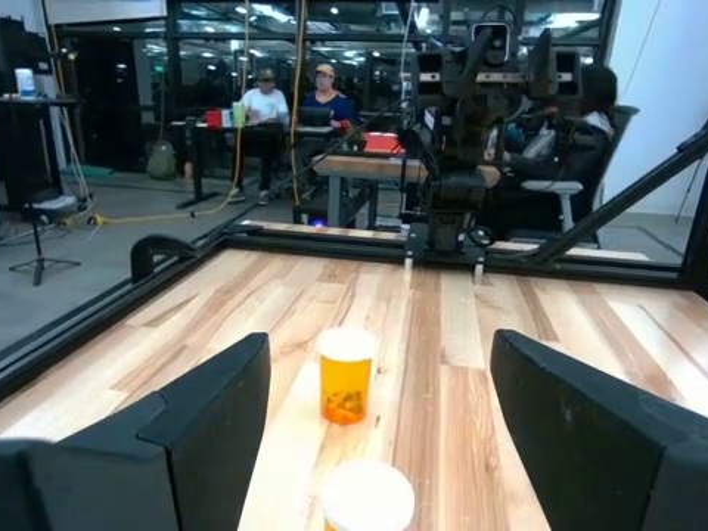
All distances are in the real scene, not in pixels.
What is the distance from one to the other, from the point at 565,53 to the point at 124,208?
3.857 m

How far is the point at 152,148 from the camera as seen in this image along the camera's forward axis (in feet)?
14.148

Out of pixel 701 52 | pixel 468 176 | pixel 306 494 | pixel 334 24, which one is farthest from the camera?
pixel 334 24

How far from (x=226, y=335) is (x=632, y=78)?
156.56 inches

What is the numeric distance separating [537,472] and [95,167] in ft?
16.492

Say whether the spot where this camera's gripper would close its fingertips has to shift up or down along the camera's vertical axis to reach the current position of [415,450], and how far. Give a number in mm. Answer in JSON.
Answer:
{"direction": "down", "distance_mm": 120}

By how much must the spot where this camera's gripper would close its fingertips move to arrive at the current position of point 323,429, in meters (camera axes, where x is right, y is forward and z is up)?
(-0.032, 0.268, -0.111)

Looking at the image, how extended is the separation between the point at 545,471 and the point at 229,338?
45.8 cm

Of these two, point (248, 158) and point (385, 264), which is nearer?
point (385, 264)

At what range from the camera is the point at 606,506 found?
0.068 m

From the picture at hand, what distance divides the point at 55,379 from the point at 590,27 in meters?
4.171

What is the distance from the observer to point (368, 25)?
3.934 metres

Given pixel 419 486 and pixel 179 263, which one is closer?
pixel 419 486

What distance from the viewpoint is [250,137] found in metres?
3.900

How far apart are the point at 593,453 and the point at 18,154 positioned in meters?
3.868

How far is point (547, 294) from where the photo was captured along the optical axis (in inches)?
26.98

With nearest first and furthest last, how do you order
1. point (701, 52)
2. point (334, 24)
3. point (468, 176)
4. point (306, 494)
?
1. point (306, 494)
2. point (468, 176)
3. point (701, 52)
4. point (334, 24)

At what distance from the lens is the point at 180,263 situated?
0.696m

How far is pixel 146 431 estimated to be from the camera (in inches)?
2.44

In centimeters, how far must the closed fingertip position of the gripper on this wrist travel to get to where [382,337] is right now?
42.8

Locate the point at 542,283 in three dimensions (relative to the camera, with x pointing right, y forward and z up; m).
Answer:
(0.283, 0.725, -0.028)

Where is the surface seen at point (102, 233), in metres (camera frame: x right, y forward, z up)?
(-1.900, 3.548, 0.239)

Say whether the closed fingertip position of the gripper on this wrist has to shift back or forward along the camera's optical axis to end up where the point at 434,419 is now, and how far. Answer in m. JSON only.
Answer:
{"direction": "forward", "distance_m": 0.290}

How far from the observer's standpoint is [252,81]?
399.9 cm

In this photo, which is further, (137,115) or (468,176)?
(137,115)

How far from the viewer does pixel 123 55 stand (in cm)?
413.8

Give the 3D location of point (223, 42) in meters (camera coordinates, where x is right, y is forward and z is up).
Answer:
(-1.126, 4.085, 1.922)
